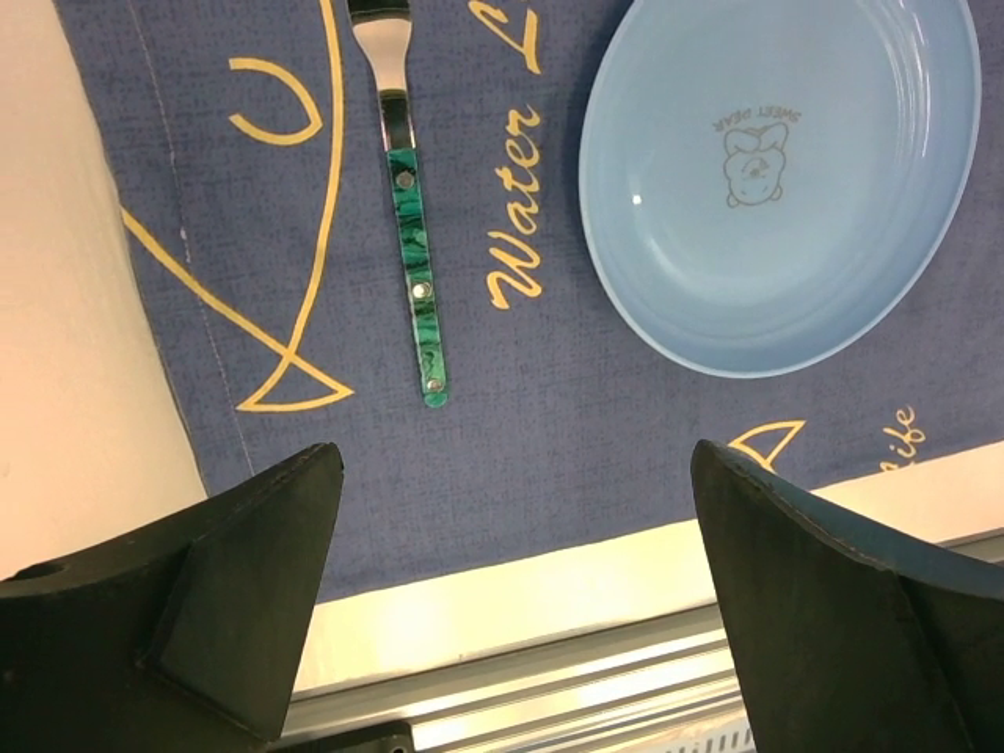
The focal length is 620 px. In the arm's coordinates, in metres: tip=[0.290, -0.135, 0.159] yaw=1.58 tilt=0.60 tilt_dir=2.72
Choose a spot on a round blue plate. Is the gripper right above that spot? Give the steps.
Round blue plate: at (775, 157)
Spot straight below the gripper: (434, 324)
Gap right in the picture ≈ 0.166 m
Gap up in the picture ≈ 0.069 m
Picture right, in the arm's axes = (cos(yaw), sin(yaw)) = (cos(1.58), sin(1.58)) = (-0.009, 1.000)
Picture up, in the arm's axes = (-sin(yaw), cos(yaw)) = (-1.000, -0.009)
Move = gap right × picture right + gap up × picture up = 0.166 × (-0.009, 1.000) + 0.069 × (-1.000, -0.009) = (-0.070, 0.165) m
Target = tip + move = (0.290, -0.135) + (-0.070, 0.165) = (0.220, 0.030) m
Distance to move = √((-0.070)² + 0.165²) = 0.179 m
Lined up (within 0.02 m)? 0.179 ≥ 0.02, so no
